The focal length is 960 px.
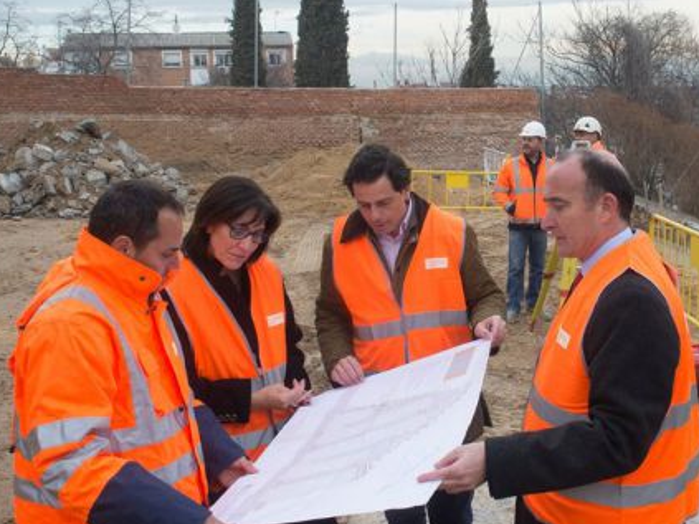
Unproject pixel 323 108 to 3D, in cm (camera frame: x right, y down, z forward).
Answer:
(-74, -439, 2754)

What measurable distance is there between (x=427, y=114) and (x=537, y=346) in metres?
20.3

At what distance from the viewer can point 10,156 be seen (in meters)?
20.3

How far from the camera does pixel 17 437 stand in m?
2.45

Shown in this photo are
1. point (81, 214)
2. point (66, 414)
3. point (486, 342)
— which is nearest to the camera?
point (66, 414)

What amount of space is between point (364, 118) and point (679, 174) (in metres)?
14.9

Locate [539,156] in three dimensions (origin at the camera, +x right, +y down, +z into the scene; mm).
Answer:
(1777, -989, 8860)

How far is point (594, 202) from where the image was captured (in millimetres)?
2437

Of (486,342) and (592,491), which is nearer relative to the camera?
(592,491)

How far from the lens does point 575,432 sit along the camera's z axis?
7.44ft

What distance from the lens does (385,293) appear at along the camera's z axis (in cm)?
356

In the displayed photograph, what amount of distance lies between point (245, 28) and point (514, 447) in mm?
39604

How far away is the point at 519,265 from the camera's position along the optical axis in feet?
29.3

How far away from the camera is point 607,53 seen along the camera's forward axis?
150ft

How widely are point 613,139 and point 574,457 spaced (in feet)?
115

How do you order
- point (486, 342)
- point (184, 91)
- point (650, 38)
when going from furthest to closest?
point (650, 38), point (184, 91), point (486, 342)

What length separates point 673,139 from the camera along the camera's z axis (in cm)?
3561

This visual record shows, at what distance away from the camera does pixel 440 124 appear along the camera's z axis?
2797 centimetres

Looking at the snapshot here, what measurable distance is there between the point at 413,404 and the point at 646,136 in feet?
113

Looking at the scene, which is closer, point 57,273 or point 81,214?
point 57,273

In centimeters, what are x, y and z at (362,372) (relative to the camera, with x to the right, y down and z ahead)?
(5, 40, 348)

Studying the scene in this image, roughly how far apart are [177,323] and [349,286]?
0.73m

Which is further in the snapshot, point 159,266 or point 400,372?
point 400,372
